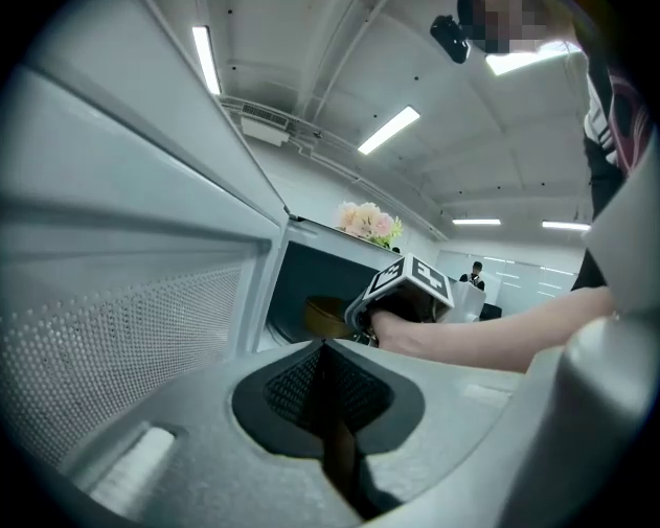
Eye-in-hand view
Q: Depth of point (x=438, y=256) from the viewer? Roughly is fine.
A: around 4.9 m
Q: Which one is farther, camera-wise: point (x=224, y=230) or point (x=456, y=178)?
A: point (x=456, y=178)
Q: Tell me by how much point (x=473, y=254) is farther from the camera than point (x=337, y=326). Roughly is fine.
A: around 3.5 m
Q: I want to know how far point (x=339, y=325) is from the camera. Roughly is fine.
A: around 0.3 m
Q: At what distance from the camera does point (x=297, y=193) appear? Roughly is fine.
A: around 3.4 m
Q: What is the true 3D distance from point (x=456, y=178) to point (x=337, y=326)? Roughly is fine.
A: around 4.7 m
